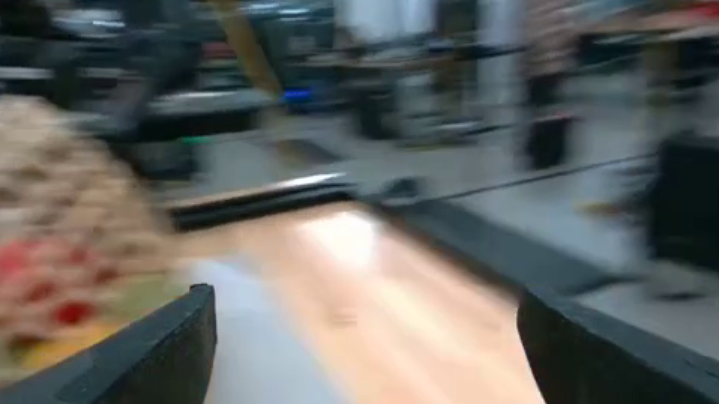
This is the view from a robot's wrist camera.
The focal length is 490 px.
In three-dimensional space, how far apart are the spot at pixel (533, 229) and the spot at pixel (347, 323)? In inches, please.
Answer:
About 100.7 in, straight-line.
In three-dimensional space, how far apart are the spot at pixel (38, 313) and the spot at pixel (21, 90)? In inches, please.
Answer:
About 13.6 in, straight-line.
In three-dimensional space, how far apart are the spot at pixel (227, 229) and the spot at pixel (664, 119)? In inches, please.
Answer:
About 113.5 in, straight-line.
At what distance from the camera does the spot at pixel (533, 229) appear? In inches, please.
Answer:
The camera is 111.1 in from the spot at pixel (533, 229).
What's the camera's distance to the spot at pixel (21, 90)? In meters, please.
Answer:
Somewhere near 0.468 m.
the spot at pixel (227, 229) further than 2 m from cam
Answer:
No
